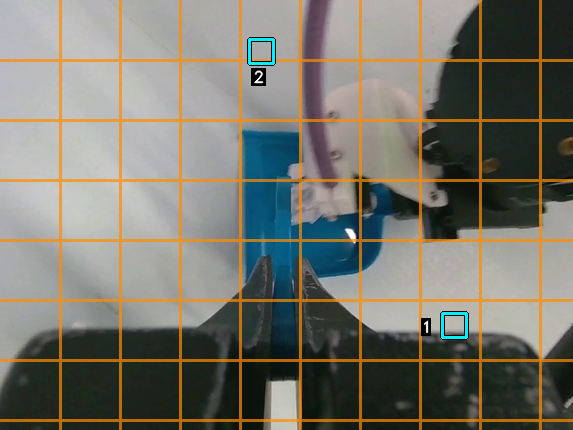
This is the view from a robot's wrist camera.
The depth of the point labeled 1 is 31 centimetres.
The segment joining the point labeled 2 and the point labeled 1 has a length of 30 centimetres.
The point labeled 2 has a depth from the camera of 31 centimetres.
